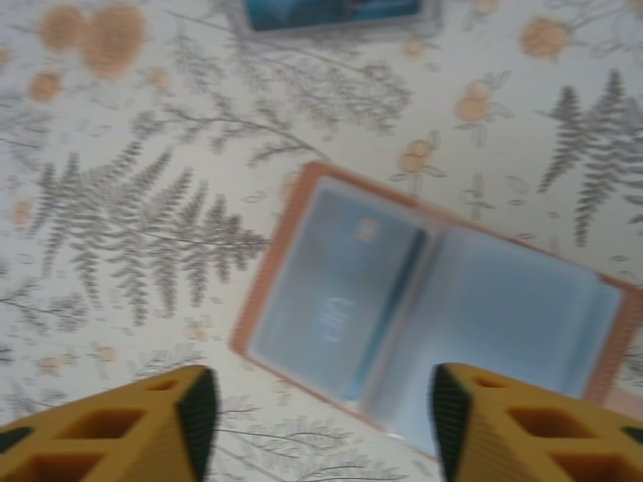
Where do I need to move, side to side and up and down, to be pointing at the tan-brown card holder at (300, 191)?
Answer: Left 1.1 centimeters; up 0.7 centimeters.
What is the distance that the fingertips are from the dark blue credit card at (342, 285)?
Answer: 9.3 centimeters.
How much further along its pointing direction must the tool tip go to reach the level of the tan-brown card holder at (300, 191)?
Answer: 11.8 centimeters.
